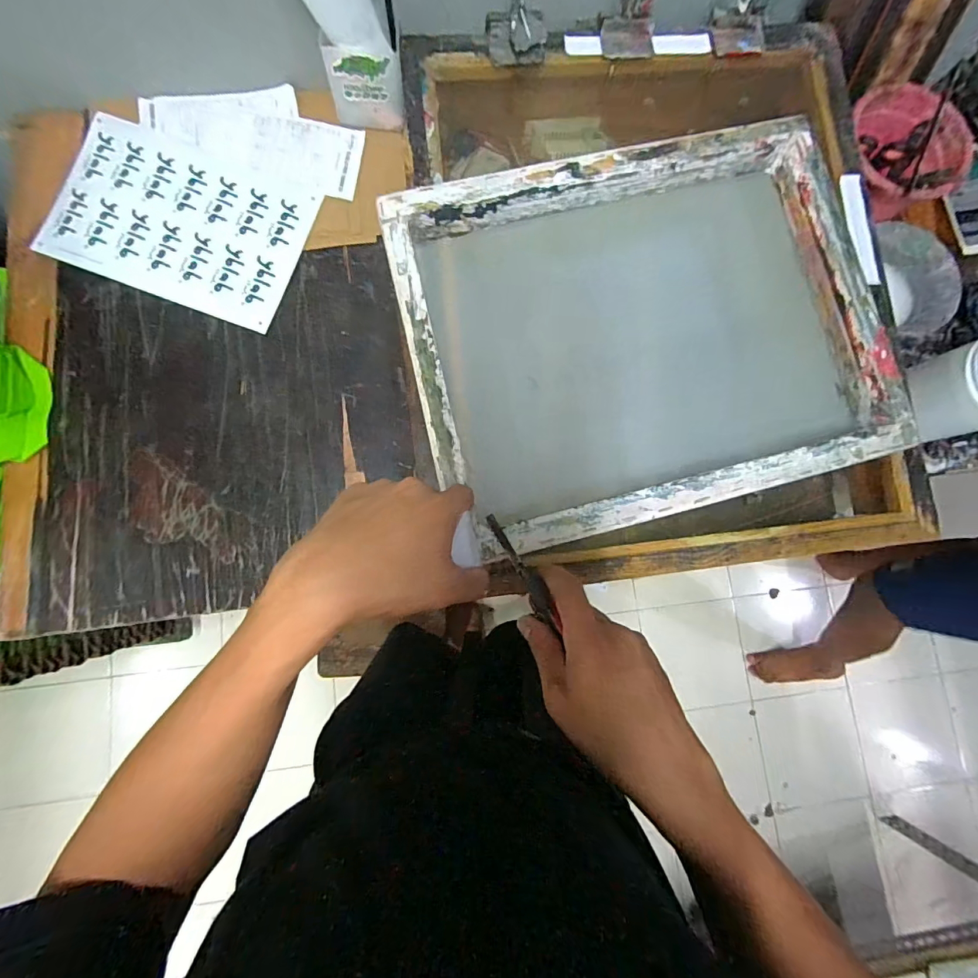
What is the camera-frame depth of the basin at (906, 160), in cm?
55.6
